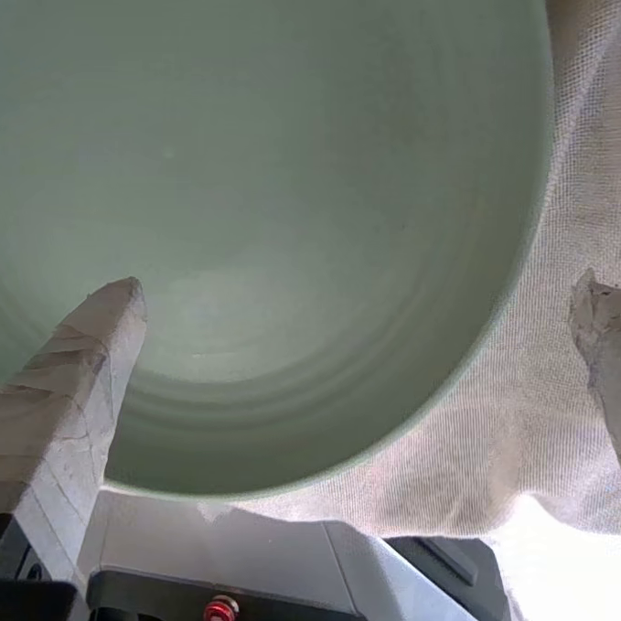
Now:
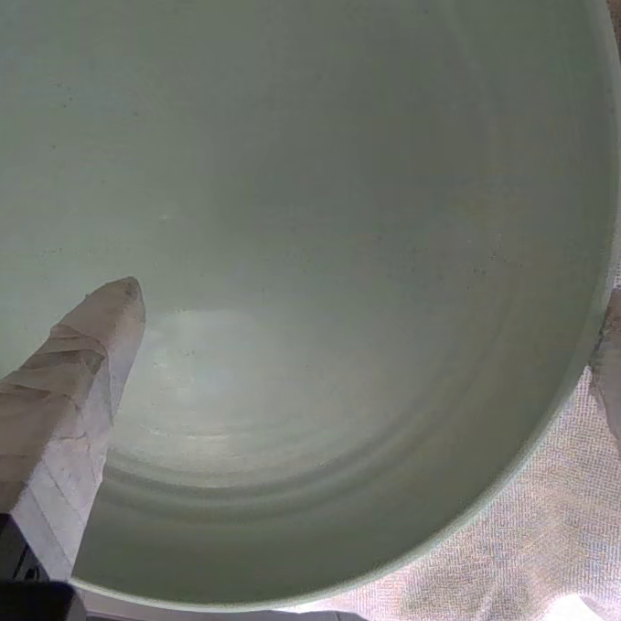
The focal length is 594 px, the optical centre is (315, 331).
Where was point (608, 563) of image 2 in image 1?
[557, 460]
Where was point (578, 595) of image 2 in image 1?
[531, 493]
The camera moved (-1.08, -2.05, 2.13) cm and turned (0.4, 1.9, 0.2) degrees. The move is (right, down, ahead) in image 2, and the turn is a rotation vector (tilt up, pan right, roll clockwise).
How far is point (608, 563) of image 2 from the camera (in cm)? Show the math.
Match in image 1: (557, 460)
Lens distortion: small
Without the rotation = (557, 460) rotated by (-0.4, -1.9, -0.2) degrees = (535, 462)
Disparity in y = 462 - 563 = -101 px
Pixels from centre = 462 - 331 = 131 px
Depth = (focal length × move down - pixels from centre × move ahead) / disparity = (594 × (-2.05) - 131 × 2.13) / (-101) = (-1217.7 - 279.03) / (-101) = -1496.73 / (-101) = 14.8 cm
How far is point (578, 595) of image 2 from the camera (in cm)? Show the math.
Match in image 1: (531, 493)
Lens distortion: small
Without the rotation = (531, 493) rotated by (-0.4, -1.9, -0.2) degrees = (510, 495)
Disparity in y = 495 - 595 = -100 px
Pixels from centre = 495 - 331 = 164 px
Depth = (focal length × move down - pixels from centre × move ahead) / disparity = (594 × (-2.05) - 164 × 2.13) / (-100) = (-1217.7 - 349.32) / (-100) = -1567.02 / (-100) = 15.7 cm
